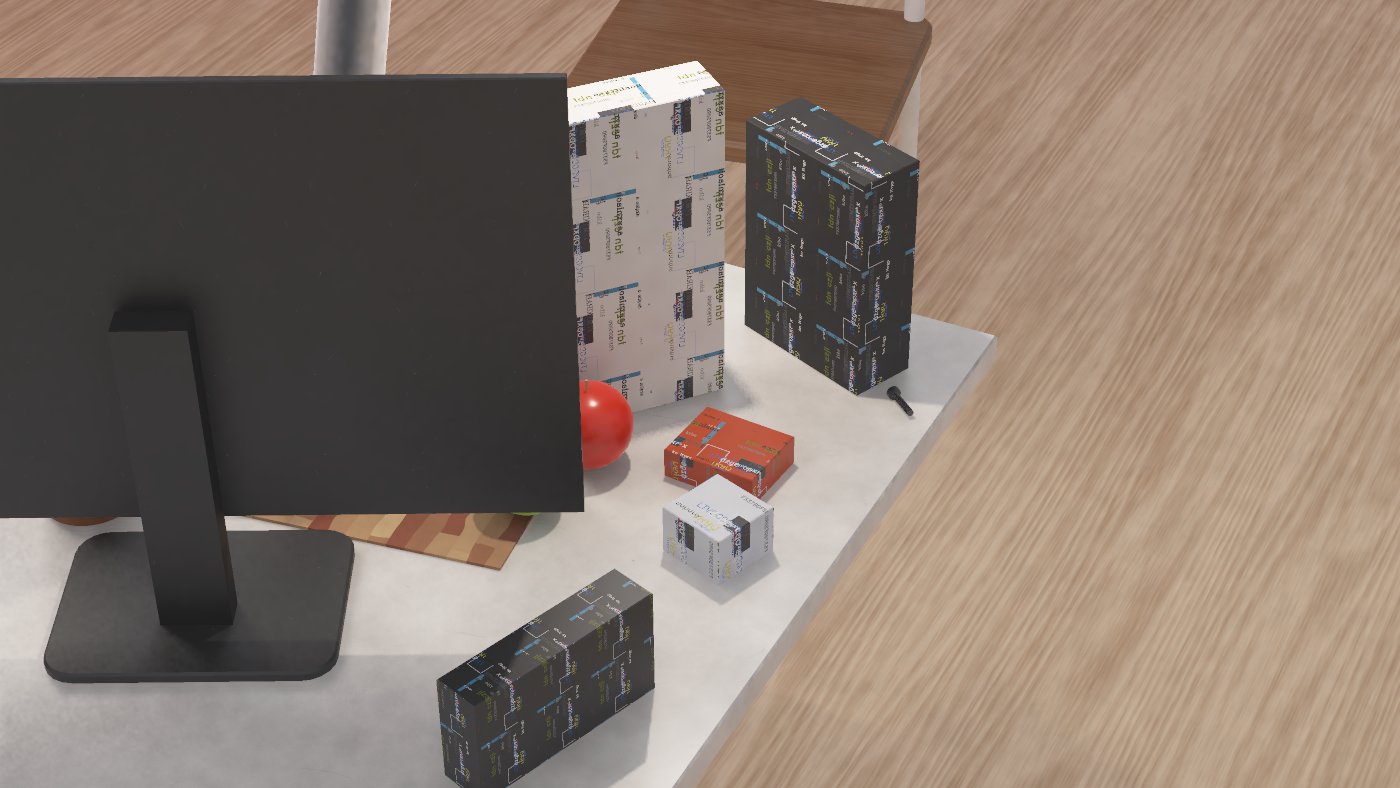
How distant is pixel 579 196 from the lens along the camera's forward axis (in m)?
1.927

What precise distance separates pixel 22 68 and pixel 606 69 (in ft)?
4.717

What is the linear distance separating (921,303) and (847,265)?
157.9 cm

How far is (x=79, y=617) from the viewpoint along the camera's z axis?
72.87 inches

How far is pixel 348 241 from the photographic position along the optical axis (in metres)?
1.675

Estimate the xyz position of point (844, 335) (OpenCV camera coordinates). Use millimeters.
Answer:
(123, -50, 2074)

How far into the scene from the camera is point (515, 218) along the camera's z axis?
166.5 centimetres

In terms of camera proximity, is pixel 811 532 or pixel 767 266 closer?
pixel 811 532

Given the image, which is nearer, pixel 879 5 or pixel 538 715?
pixel 538 715

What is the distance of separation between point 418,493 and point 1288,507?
171.1 cm

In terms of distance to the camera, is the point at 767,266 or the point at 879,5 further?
the point at 879,5

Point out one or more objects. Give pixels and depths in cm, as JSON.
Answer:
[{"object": "box", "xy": [547, 683], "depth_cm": 169.7}, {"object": "bolt", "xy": [896, 396], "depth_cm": 208.2}]

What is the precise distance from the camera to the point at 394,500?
1808 mm

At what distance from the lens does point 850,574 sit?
10.153 ft

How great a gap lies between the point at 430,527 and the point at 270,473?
192 millimetres

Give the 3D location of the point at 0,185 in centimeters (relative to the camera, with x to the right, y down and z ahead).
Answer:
(-47.4, -14.1, 164.6)

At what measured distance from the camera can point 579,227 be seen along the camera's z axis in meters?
1.943

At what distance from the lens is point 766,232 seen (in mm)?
2103
